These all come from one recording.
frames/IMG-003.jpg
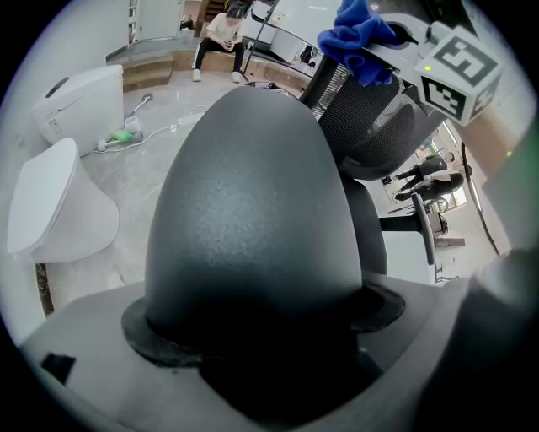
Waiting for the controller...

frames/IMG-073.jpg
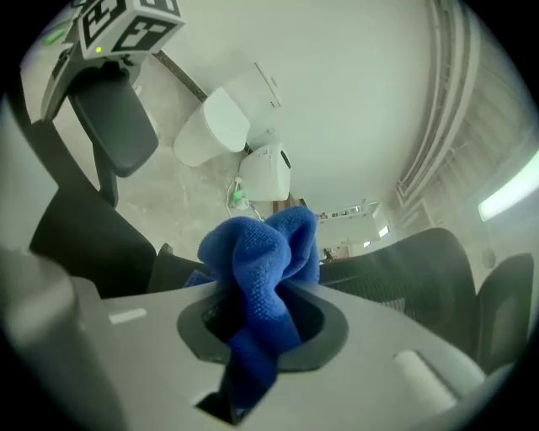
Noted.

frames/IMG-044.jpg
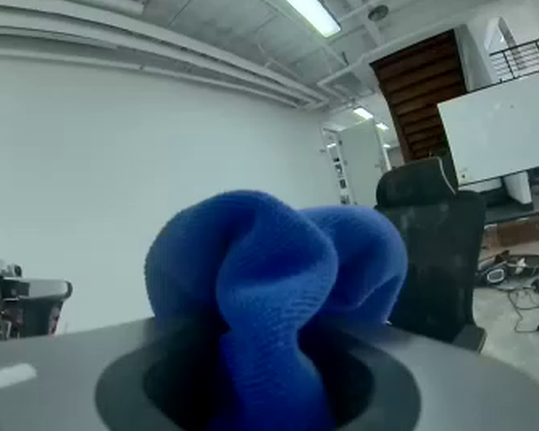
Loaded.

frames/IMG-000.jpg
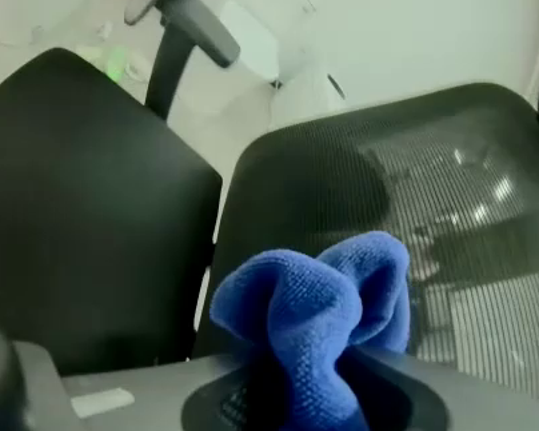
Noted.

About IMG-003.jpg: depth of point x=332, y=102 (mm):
190
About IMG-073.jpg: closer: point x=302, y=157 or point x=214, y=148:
point x=214, y=148
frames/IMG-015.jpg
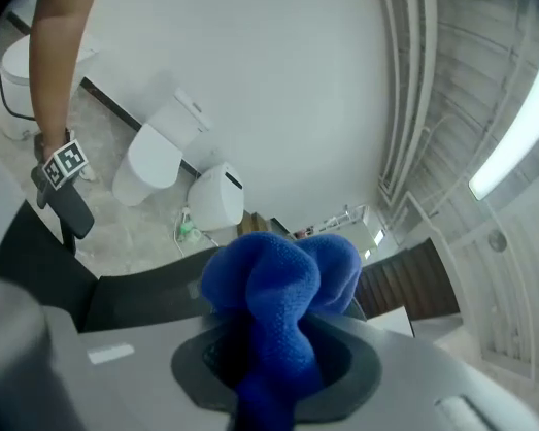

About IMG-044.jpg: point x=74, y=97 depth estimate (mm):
1359
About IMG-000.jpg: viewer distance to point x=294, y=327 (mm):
66
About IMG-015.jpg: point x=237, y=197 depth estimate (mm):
1596
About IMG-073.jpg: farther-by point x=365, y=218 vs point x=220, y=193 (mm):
2261
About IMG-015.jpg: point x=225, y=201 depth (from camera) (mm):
1375
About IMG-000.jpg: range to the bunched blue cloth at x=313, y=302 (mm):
65
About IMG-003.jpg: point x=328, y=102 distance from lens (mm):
193
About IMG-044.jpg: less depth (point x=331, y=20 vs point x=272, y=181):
point x=331, y=20
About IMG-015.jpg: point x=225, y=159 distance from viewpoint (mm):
1762
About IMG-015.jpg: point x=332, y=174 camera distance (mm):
2269
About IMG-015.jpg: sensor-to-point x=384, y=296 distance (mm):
2467
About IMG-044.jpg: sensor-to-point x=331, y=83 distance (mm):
3202
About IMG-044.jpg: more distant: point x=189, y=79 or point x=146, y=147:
point x=189, y=79
